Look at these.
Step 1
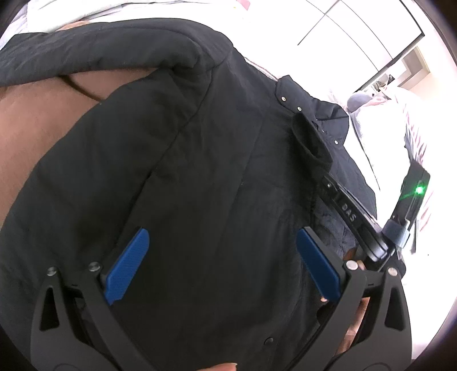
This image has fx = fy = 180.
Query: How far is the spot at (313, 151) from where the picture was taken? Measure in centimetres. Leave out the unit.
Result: 28.0
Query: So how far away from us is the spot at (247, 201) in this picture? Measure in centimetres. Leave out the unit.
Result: 21.1
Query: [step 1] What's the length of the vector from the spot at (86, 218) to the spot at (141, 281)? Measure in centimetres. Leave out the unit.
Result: 7.4
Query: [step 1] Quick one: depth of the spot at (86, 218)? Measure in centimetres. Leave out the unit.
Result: 9.5
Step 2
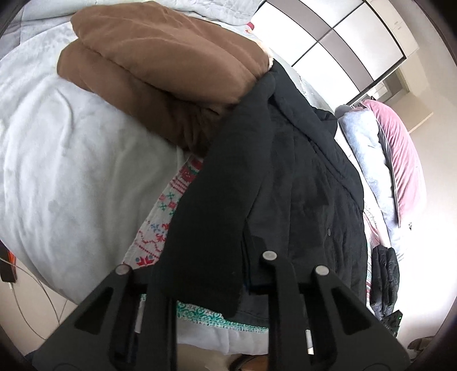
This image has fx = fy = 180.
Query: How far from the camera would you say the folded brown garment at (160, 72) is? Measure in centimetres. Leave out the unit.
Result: 14.3
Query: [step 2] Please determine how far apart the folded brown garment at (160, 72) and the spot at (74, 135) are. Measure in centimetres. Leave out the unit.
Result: 11.0
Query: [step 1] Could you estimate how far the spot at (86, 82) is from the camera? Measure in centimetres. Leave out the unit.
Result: 10.7
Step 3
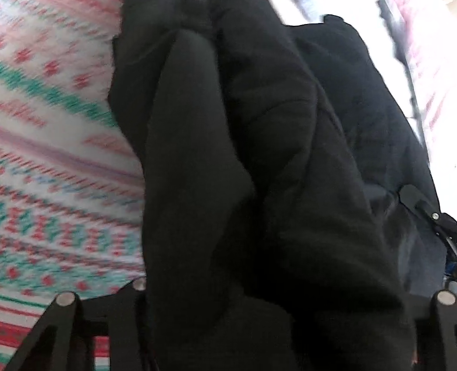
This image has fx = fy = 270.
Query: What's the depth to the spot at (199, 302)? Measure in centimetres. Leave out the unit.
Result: 7.1
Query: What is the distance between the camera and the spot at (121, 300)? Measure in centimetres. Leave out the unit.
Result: 8.1
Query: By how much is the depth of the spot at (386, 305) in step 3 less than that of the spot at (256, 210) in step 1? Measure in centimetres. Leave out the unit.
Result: 15.0
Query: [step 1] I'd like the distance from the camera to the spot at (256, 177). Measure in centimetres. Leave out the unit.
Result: 23.1
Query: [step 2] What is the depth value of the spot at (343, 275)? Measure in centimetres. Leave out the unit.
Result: 24.1
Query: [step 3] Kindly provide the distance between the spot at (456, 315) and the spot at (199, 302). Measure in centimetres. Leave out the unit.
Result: 8.2
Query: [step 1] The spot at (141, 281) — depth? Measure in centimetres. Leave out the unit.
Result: 12.7
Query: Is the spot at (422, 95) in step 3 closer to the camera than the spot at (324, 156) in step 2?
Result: no
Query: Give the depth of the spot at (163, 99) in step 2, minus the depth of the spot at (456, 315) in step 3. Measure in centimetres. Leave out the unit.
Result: 11.3
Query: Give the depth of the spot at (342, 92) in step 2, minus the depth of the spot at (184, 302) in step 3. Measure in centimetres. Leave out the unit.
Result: 164.7
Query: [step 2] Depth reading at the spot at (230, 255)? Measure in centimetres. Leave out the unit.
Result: 7.7
